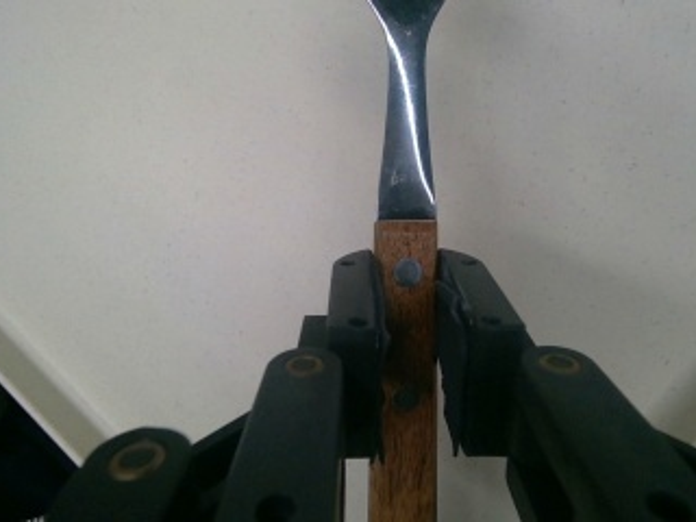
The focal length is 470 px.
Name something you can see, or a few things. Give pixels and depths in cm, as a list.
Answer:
- fork (405, 270): 9.1 cm

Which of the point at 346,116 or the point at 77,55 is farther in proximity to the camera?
the point at 77,55

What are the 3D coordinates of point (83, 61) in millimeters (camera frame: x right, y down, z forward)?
(-101, -77, 184)

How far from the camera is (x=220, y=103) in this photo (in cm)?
16.5

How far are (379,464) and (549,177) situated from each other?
8.9 cm

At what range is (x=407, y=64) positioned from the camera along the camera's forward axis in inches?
3.51

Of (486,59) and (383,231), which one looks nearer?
(383,231)

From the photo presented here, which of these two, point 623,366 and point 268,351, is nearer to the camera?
point 623,366

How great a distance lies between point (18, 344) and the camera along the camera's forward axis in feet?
0.623

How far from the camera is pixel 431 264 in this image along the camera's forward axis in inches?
3.56

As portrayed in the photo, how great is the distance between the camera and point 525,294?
0.434 ft

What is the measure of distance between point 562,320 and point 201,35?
0.496ft

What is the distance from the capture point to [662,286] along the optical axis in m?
0.121

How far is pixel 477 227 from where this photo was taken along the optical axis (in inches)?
5.36

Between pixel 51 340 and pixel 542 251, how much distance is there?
18.3 centimetres

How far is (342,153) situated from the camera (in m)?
0.150

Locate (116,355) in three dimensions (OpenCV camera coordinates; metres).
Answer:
(-0.086, 0.035, 0.179)

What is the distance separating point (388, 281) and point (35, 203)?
0.552 ft
